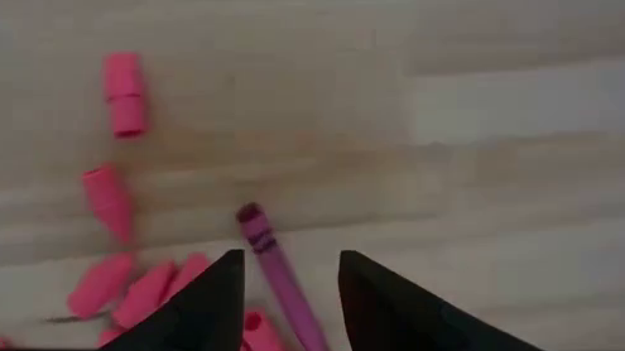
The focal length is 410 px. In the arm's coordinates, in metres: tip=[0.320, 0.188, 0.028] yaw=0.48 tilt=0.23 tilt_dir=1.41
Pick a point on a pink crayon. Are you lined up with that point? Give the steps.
Pink crayon: pixel (256, 227)
Going straight down, the gripper lands at: (276, 242)
Error right in the picture ≈ -0.006 m
Error up in the picture ≈ 0.005 m
Picture right, in the arm's axes = (cos(yaw), sin(yaw)) = (cos(0.48), sin(0.48)) = (0.887, 0.462)
Picture up, in the arm's axes = (-sin(yaw), cos(yaw)) = (-0.462, 0.887)
Move = error right × picture right + error up × picture up = -0.006 × (0.887, 0.462) + 0.005 × (-0.462, 0.887) = (-0.008, 0.002) m
New position = tip + move = (0.320, 0.188) + (-0.008, 0.002) = (0.312, 0.190) m
Length of the move = √((-0.008)² + 0.002²) = 0.008 m
Lined up (within 0.02 m)? 0.008 < 0.02, so yes
